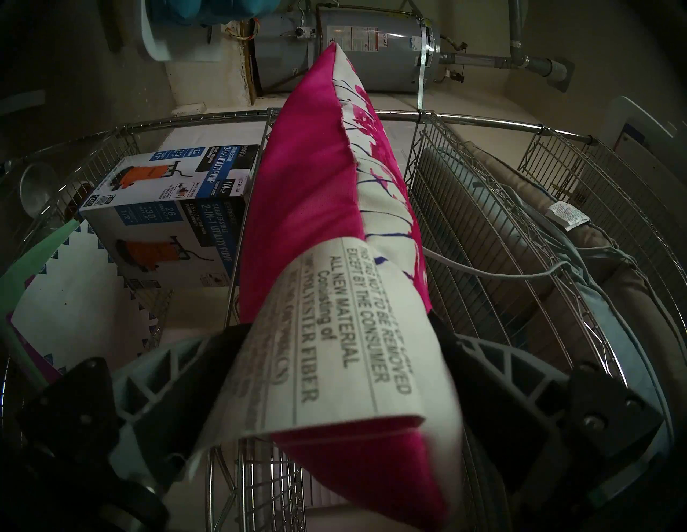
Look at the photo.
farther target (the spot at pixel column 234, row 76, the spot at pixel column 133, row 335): the spot at pixel column 234, row 76
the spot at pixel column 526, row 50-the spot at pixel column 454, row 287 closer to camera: the spot at pixel column 454, row 287
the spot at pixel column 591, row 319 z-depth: 9.3in
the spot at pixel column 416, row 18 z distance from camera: 67.6in
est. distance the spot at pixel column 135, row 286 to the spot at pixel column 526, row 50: 137.3in
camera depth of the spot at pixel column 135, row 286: 21.3in
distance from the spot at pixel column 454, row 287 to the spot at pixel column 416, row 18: 90.2in
